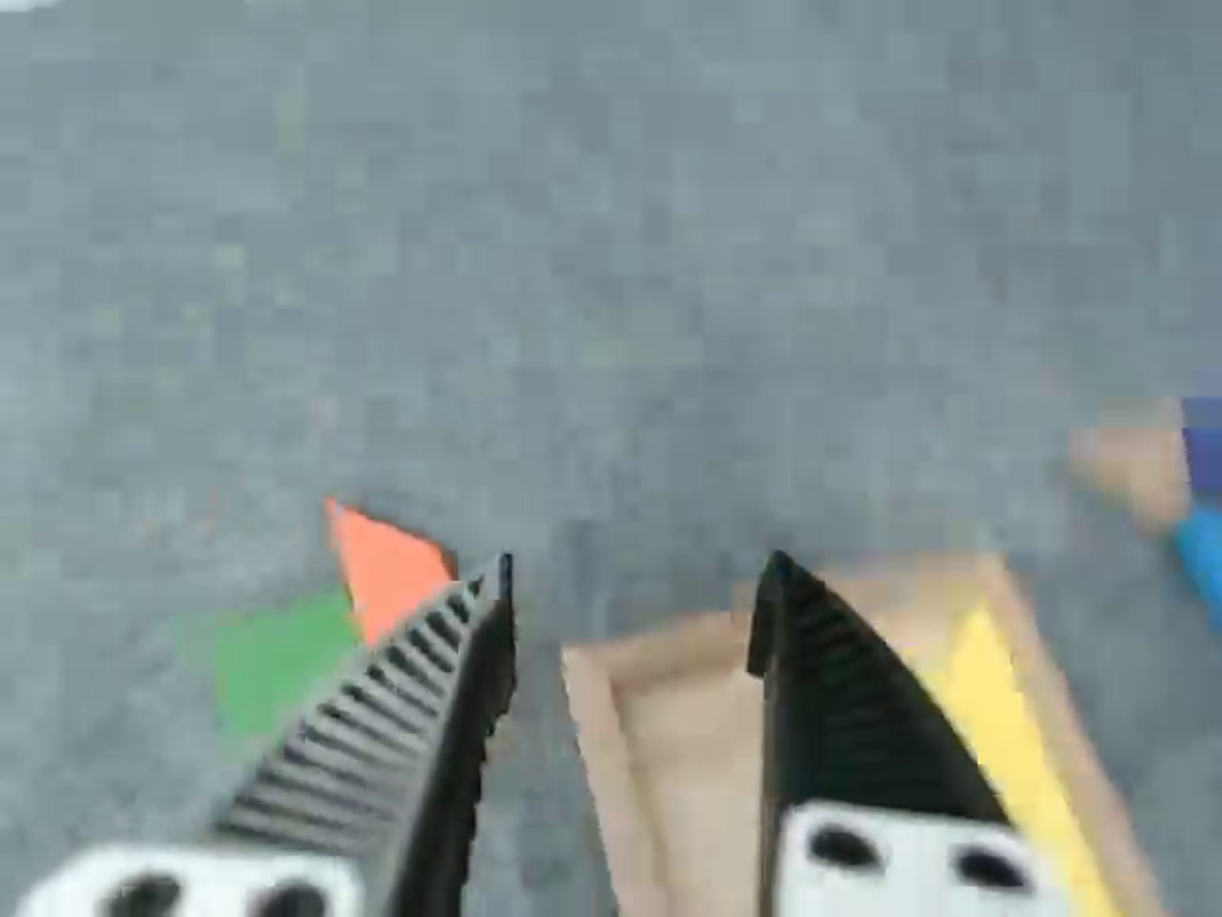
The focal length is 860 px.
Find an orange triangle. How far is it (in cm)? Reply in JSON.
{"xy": [388, 564], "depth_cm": 22.4}
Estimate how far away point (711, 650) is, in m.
0.220
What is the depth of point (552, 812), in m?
0.208
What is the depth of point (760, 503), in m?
0.240
